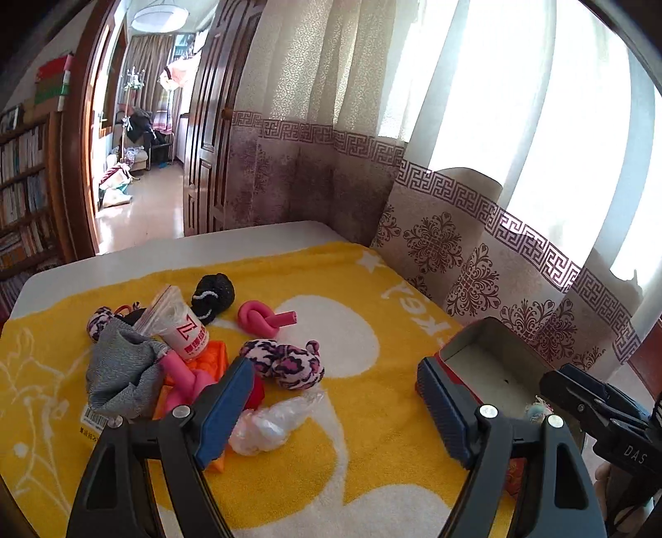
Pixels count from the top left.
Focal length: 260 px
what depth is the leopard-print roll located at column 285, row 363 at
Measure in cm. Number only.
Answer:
22.1
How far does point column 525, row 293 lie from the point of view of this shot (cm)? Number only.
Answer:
32.1
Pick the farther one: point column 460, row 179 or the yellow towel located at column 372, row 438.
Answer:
point column 460, row 179
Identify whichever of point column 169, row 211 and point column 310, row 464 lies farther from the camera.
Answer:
point column 169, row 211
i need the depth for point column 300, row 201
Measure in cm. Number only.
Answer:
63.2
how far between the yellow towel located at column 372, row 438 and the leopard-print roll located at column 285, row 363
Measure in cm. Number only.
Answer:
11.5
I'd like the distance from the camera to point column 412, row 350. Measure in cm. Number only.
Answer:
33.9
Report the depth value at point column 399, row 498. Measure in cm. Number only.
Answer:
17.0
